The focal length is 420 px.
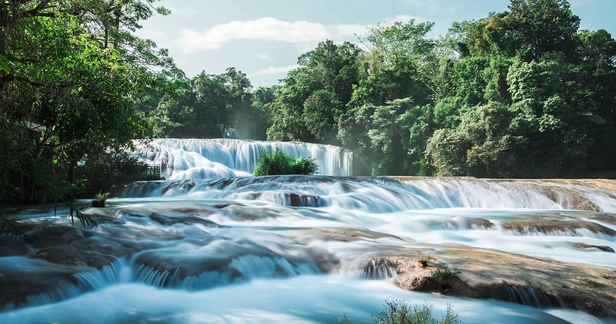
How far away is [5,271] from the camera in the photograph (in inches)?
206

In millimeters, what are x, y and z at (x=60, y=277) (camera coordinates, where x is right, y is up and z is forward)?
(-3062, -1425, 5168)

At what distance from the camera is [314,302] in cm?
530

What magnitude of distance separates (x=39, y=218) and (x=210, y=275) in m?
4.84

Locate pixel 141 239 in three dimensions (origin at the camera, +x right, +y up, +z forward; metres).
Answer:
(-2.84, -1.33, 7.15)

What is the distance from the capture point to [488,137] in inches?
1069

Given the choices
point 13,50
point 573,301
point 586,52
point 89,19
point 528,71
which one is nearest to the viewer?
point 573,301

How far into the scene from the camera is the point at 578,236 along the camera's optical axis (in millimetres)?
9211

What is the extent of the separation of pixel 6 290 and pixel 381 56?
4177 cm

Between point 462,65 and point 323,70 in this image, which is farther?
point 323,70

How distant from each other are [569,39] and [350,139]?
1783 centimetres

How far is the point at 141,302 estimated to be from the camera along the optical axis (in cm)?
514

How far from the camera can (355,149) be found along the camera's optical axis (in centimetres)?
3444

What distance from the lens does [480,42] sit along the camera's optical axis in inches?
1323

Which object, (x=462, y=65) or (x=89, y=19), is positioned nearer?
(x=89, y=19)

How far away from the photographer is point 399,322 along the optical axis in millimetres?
3094

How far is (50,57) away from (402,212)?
33.5 feet

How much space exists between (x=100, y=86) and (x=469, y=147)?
2567 centimetres

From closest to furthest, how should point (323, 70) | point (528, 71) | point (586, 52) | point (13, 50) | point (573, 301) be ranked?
point (573, 301)
point (13, 50)
point (528, 71)
point (586, 52)
point (323, 70)

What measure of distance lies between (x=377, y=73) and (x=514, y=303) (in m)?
32.2

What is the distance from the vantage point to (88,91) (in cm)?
637

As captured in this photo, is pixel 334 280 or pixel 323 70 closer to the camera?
pixel 334 280

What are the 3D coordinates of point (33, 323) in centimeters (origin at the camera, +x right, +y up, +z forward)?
(-284, -166, 432)
